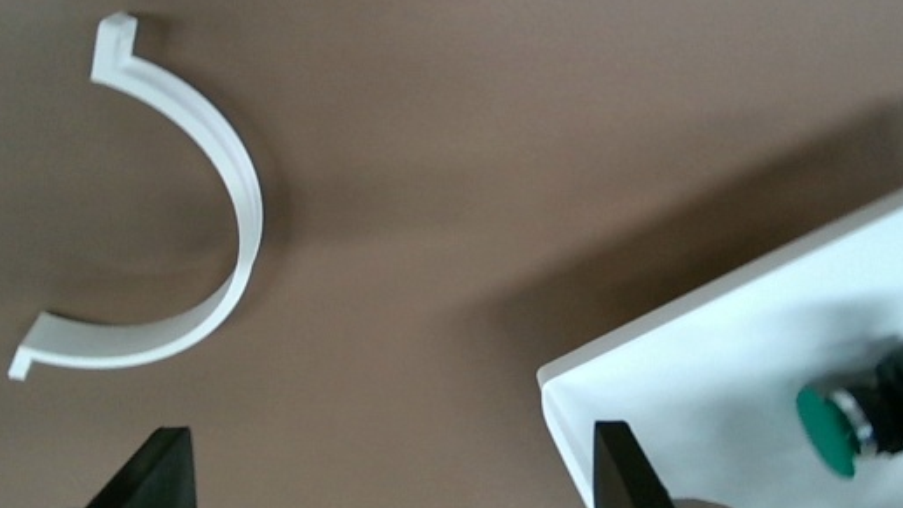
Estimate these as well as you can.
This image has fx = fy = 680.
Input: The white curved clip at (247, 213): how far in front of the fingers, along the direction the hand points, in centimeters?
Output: 15.7 centimeters
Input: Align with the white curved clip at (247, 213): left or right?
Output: Left
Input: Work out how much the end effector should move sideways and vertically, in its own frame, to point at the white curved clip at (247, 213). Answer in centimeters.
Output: 8.1 centimeters left, 3.4 centimeters up
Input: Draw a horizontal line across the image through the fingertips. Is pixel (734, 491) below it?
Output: Yes
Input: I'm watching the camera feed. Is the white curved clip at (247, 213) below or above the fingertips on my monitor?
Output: Above
